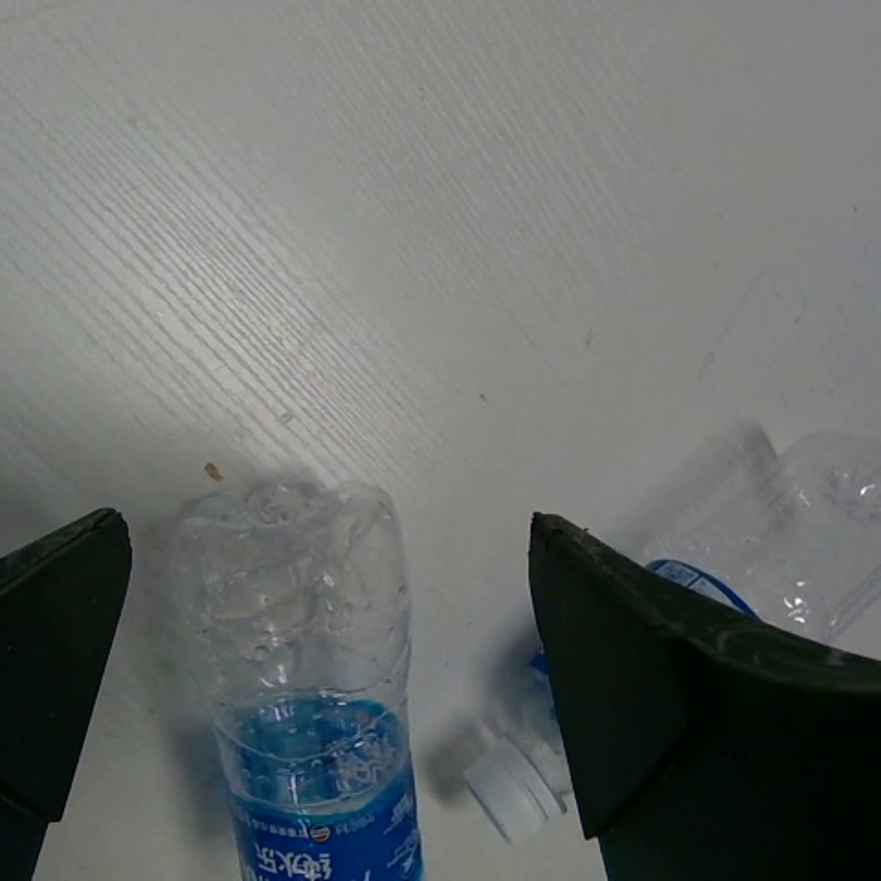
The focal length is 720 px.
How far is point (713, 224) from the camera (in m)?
0.296
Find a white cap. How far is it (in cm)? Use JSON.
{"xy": [509, 788], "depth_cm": 24.9}
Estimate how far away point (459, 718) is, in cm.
27.6
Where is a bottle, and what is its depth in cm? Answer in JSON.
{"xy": [289, 577], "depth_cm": 22.4}
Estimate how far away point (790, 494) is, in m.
0.335
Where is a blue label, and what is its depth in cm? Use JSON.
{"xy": [371, 843], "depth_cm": 19.5}
